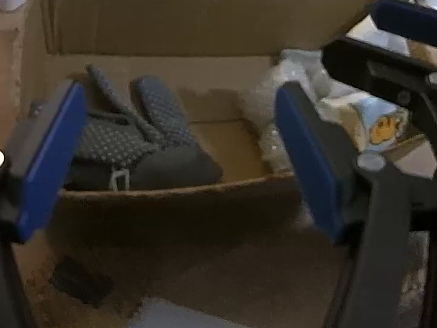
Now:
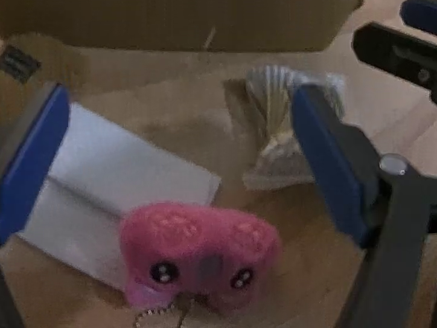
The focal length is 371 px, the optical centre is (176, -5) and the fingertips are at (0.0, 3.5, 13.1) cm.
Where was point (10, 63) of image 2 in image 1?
[69, 279]
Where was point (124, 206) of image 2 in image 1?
out of view
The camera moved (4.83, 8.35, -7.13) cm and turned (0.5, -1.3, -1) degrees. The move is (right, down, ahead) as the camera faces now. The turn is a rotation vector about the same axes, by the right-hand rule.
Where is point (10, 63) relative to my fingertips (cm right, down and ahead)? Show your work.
Same point in image 1: (69, 279)
Lens distortion: too large to triangulate
Estimated depth: about 18.9 cm
Right of the camera: about -9.2 cm
Down from the camera: about 3.7 cm
Offset = (right, down, depth) - fingertips = (-9.2, 3.7, 18.9) - (0.0, 3.5, 13.1) = (-9.2, 0.2, 5.8) cm
Would closing now pinch that exact spot? no
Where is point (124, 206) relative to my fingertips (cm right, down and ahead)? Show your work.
Same point in image 1: out of view, so can't triangulate
Estimated depth: about 16.1 cm
Right of the camera: about -2.6 cm
Down from the camera: about 10.5 cm
Offset = (right, down, depth) - fingertips = (-2.6, 10.5, 16.1) - (0.0, 3.5, 13.1) = (-2.6, 7.0, 3.0) cm
Would closing now pinch that exact spot? no
